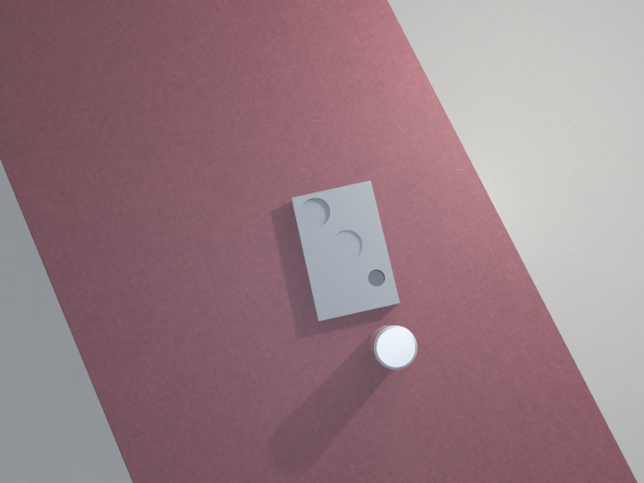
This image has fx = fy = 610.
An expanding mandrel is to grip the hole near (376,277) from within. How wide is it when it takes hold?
around 3 cm
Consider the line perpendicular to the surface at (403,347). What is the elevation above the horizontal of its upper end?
around 90°
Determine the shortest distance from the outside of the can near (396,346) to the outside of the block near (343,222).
around 3 cm
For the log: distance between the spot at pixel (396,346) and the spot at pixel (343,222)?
around 24 cm
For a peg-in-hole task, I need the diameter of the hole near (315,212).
around 5 cm
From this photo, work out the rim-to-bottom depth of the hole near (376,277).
around 2 cm
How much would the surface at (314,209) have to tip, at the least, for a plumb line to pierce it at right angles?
around 0°
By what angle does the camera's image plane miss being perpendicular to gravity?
around 8°
